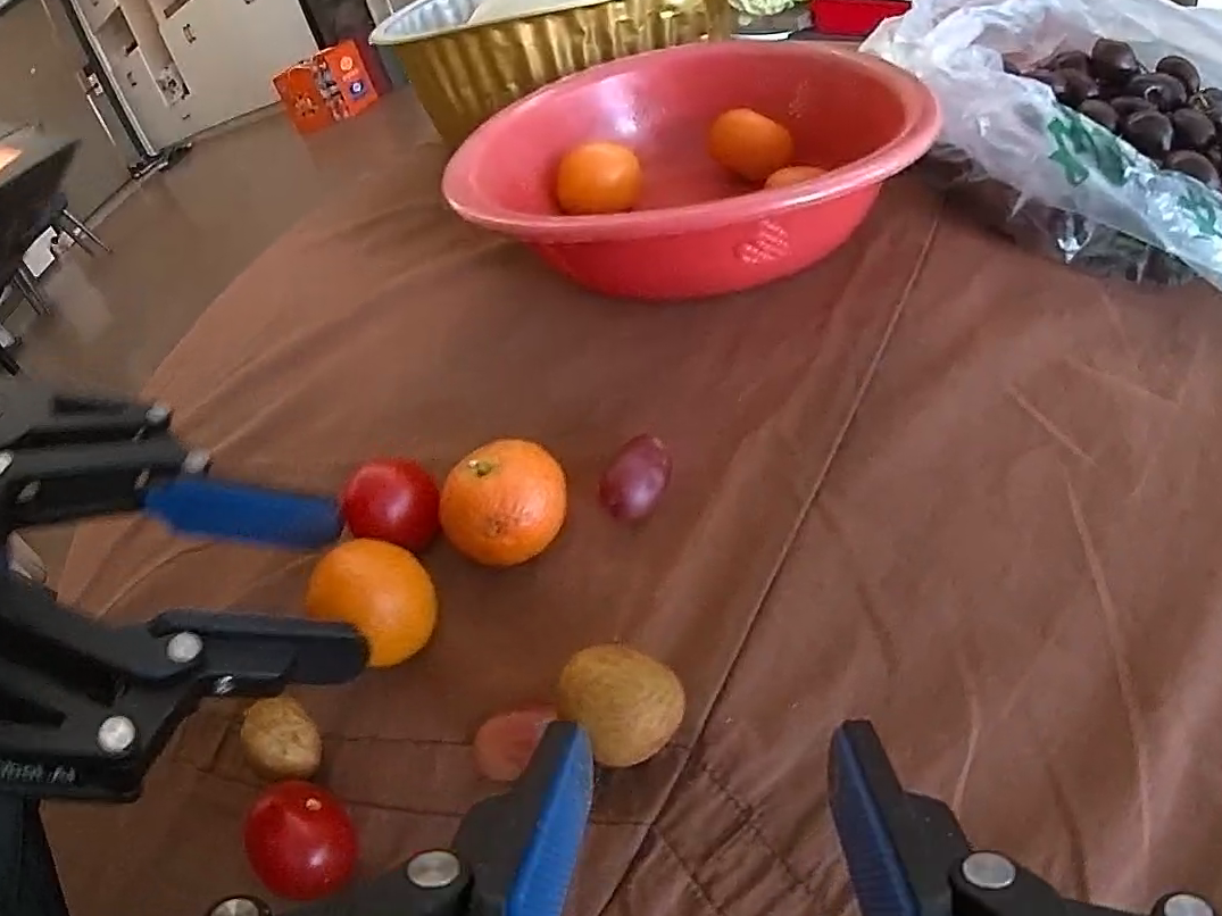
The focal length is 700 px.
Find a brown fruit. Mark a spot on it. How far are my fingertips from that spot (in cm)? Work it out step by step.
Where the fingertips would meet: at (712, 754), depth ≈ 12.9 cm
Brown fruit: at (620, 694), depth ≈ 14.3 cm
Forward = object depth - fingertip depth = 14.3 - 12.9 = 1.4 cm
Right of the fingertips ≈ -1.9 cm
Down from the fingertips ≈ -0.9 cm
Distance = sqrt(forward^2 + right^2 + down^2) = sqrt(1.4^2 + (-1.9)^2 + (-0.9)^2) = 2.5 cm
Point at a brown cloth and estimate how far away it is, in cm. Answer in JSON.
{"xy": [1149, 586], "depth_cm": 16.0}
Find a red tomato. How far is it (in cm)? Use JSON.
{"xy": [297, 833], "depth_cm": 13.4}
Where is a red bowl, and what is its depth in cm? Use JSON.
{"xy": [701, 232], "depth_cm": 19.5}
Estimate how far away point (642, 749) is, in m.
0.144
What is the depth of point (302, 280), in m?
0.328
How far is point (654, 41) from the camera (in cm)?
30.0
